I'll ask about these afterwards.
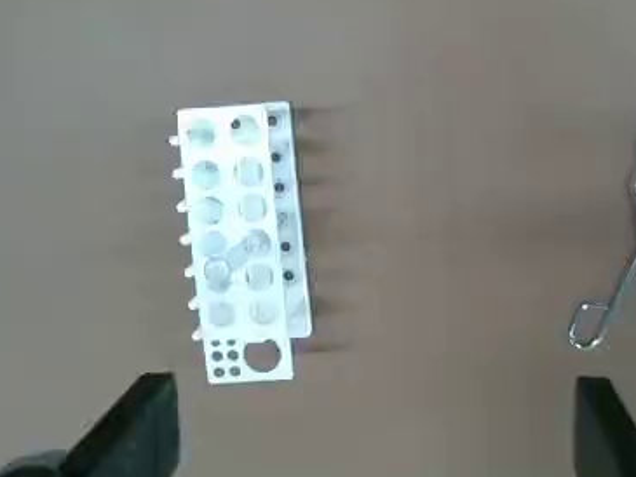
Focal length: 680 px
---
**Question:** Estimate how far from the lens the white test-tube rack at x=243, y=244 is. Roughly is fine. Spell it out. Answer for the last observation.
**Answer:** fifty-three centimetres

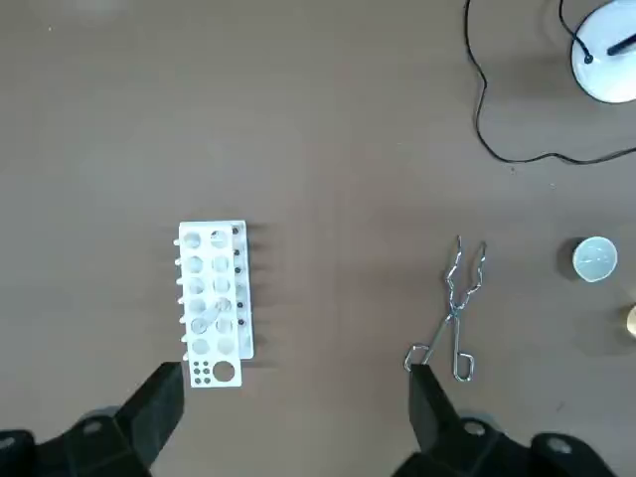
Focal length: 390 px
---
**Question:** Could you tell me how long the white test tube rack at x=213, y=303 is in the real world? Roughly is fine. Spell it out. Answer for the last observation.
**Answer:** twenty-two centimetres

